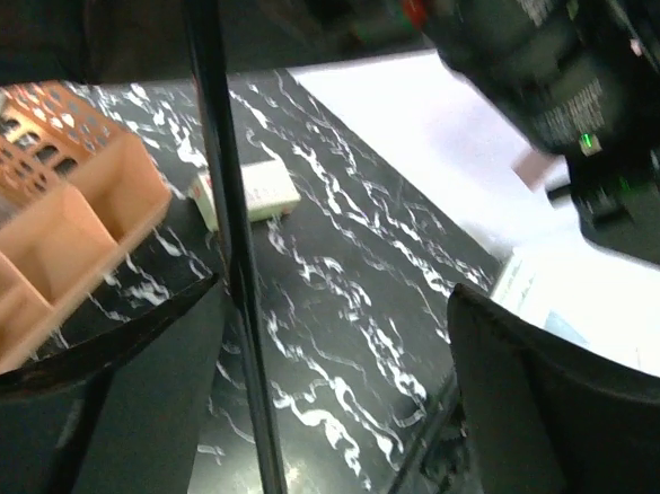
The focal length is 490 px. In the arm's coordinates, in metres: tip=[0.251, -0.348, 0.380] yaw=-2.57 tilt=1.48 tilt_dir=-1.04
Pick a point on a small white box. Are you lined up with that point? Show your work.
Small white box: at (273, 196)
Going straight down, the gripper lands at: (146, 461)
Gap right in the image ≈ 0.077 m
Gap up in the image ≈ 0.287 m
Image right, in the arm's axes = (cos(yaw), sin(yaw)) = (cos(-2.57), sin(-2.57)) = (-0.841, -0.541)
Image up, in the arm's axes = (-sin(yaw), cos(yaw)) = (0.541, -0.841)
Move = gap right * image right + gap up * image up = 0.077 * (-0.841, -0.541) + 0.287 * (0.541, -0.841) = (0.091, -0.283) m
New position = tip + move = (0.251, -0.348) + (0.091, -0.283) = (0.342, -0.631) m
Distance to move = sqrt(0.091^2 + (-0.283)^2) = 0.297 m
Lined up (within 0.02 m)? 0.297 >= 0.02, so no
